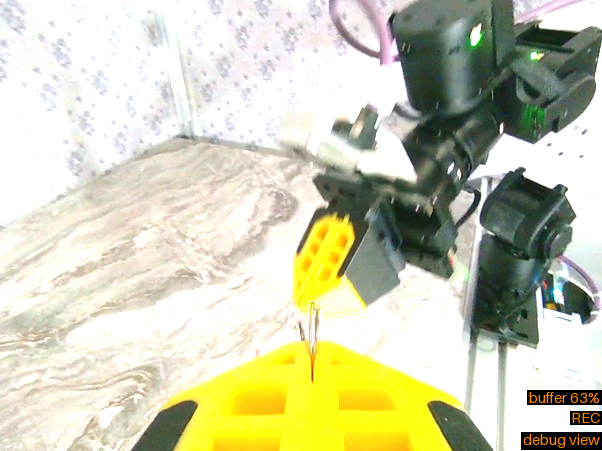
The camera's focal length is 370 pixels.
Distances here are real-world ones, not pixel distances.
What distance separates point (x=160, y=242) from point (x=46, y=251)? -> approx. 0.17 meters
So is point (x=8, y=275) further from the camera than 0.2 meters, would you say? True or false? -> true
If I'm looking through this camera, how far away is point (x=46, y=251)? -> approx. 0.55 meters
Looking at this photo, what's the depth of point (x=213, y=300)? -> approx. 0.47 meters
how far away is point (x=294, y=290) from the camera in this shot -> approx. 0.24 meters
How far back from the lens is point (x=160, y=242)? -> approx. 0.57 meters
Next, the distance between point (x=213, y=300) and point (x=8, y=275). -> approx. 0.30 meters
